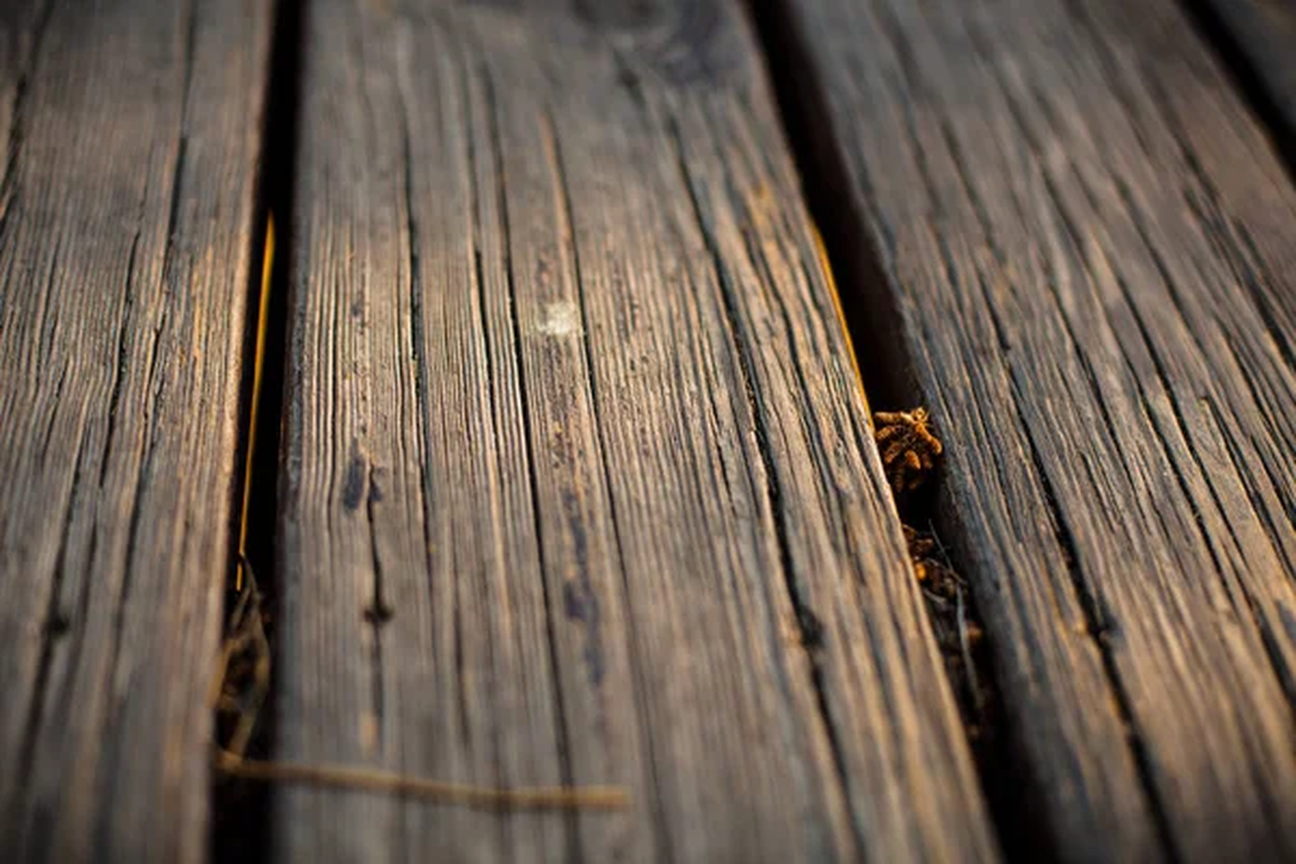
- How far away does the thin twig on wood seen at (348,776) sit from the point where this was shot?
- The camera is 23 centimetres from the thin twig on wood seen at (348,776).
